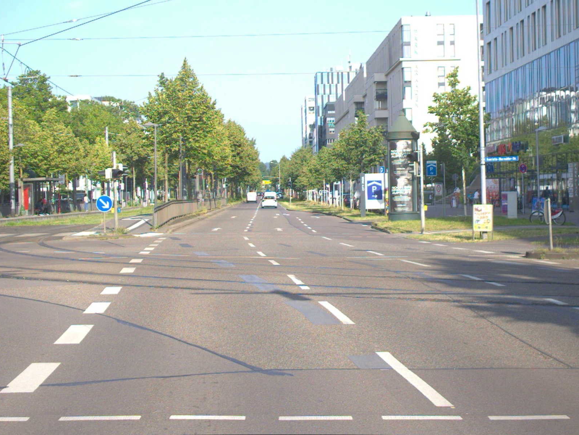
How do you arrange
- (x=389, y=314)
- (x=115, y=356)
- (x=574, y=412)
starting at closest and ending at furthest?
(x=574, y=412) → (x=115, y=356) → (x=389, y=314)

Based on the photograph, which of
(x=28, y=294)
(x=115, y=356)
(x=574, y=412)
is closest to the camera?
(x=574, y=412)

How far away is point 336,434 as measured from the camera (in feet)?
25.4

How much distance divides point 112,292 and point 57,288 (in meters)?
1.39

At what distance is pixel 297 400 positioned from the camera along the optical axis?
29.4 feet

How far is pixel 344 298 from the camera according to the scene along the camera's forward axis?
1689 centimetres

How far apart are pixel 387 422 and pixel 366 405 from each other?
2.09ft

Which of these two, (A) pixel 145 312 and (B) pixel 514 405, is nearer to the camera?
(B) pixel 514 405

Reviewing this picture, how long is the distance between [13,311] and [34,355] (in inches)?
165

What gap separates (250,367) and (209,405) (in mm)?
1789

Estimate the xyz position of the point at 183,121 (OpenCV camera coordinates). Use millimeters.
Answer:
(-5642, -5080, 66085)

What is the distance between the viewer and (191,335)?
12663 mm

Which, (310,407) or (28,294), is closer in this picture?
(310,407)

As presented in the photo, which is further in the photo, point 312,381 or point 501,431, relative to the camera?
point 312,381

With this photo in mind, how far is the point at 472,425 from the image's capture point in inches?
315

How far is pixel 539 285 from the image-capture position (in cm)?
1905

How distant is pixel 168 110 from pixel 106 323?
51.0 m

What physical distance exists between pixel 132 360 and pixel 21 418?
2.67 m

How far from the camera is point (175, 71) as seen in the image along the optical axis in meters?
65.7

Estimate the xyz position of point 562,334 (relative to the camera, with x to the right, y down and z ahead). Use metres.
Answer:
(2.78, 1.18, 12.68)

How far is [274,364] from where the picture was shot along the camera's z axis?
10637 mm

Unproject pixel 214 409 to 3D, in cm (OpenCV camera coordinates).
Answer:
(-52, 131, 855)

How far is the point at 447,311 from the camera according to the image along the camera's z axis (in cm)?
1500
